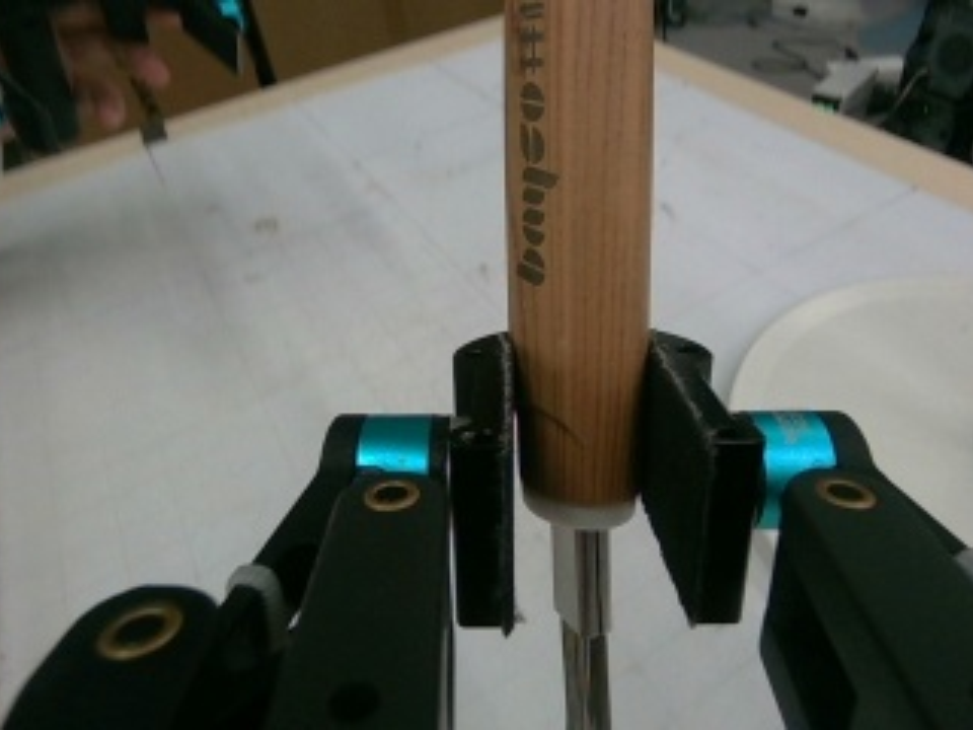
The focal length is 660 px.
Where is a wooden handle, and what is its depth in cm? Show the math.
Pixel: (576, 44)
Opposite edges: (509, 264), (649, 264)
Size in pixels = 649 - 509 = 140 px
Physical size ≈ 1.8 cm
Depth = focal length · physical size / size in pixels = 660 · 1.8 / 140 = 8.5 cm
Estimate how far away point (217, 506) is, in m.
0.27
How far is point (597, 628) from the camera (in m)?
0.09
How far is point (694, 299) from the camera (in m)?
0.33
